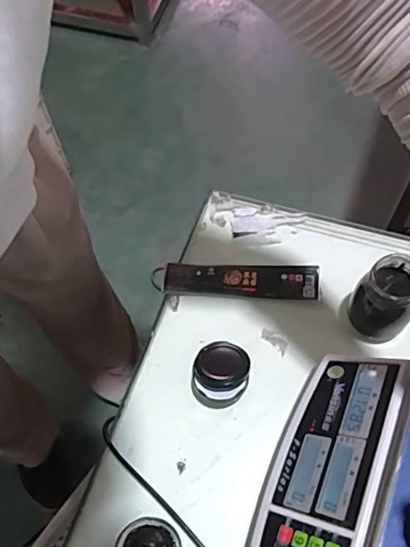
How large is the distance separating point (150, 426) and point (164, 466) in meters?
0.05

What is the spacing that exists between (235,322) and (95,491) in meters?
0.24

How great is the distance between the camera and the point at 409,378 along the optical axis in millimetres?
406

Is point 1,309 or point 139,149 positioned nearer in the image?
point 1,309

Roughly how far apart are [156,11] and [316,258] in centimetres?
150.4

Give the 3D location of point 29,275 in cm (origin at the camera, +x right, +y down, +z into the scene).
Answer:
(-21.7, 0.5, 61.3)

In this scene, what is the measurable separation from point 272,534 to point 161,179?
1.22m

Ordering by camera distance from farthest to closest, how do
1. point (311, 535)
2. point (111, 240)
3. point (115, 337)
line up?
point (111, 240), point (115, 337), point (311, 535)

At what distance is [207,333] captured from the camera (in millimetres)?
555

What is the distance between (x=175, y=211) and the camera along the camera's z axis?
56.99 inches

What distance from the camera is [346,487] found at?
1.251ft

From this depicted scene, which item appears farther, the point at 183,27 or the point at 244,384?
the point at 183,27

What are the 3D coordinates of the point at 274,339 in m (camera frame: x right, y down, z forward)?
(0.079, 0.076, 0.539)

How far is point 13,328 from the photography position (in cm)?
113.9

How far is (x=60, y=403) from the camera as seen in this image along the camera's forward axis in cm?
109.9

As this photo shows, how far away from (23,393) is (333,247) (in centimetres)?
72.6

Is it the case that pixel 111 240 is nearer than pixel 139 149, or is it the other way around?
pixel 111 240

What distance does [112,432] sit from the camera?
1.637 feet

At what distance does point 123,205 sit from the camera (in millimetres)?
1417

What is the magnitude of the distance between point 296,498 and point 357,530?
0.07 meters

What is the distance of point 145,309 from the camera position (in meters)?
1.27

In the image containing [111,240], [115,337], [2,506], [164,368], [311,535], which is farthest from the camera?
[111,240]

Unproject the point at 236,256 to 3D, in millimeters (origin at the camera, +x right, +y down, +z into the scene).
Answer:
(39, -18, 601)
